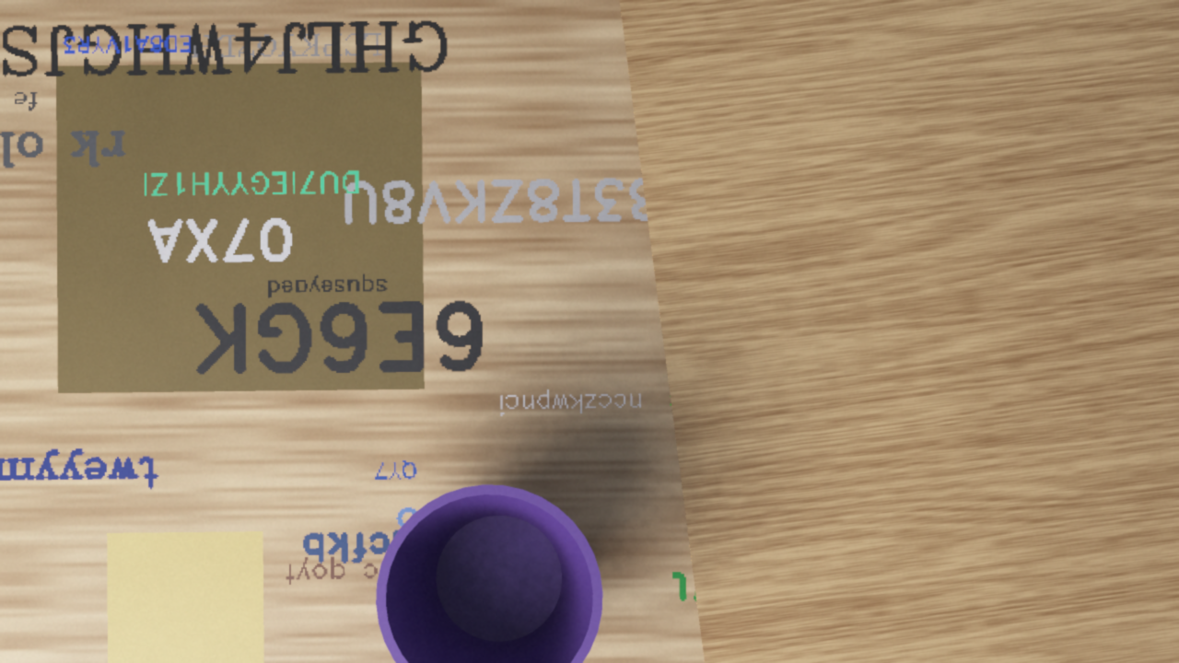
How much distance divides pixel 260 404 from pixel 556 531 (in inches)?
4.67

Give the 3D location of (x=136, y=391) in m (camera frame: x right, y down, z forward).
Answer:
(-0.154, 0.020, 0.782)

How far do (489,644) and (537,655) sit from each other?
3.4 cm

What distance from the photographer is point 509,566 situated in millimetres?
776

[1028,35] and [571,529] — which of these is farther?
[1028,35]

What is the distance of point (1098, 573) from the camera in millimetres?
779

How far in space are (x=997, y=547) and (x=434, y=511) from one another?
7.91 inches

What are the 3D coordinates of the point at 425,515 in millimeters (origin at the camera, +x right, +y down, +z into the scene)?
(-50, 56, 702)

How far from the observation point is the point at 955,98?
2.570 feet

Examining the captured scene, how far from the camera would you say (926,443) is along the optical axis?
0.78 m

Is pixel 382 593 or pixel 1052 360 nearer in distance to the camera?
pixel 382 593

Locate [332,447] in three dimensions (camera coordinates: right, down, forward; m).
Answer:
(-0.087, 0.040, 0.781)

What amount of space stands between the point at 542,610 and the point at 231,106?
0.20 m

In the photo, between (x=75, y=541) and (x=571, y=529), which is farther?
(x=75, y=541)

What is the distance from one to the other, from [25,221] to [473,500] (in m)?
0.19

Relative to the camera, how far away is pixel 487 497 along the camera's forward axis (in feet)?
2.34

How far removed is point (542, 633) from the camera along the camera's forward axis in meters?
0.77

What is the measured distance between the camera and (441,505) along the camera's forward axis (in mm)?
702

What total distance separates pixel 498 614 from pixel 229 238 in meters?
0.16

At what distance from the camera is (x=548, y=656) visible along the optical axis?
2.398 ft

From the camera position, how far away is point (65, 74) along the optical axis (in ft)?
2.57
